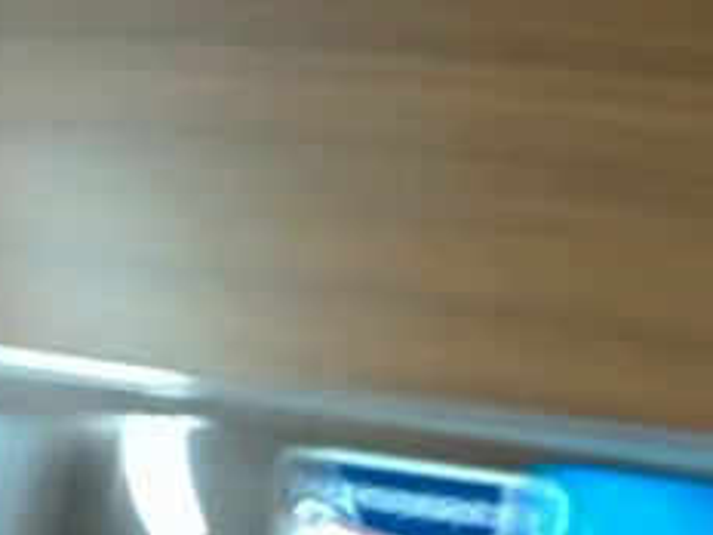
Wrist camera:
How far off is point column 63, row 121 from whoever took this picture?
43.4 cm
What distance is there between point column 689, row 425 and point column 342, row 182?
16.0 cm
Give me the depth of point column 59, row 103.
43.7 cm
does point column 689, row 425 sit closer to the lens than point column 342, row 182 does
yes
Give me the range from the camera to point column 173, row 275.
40.4 cm
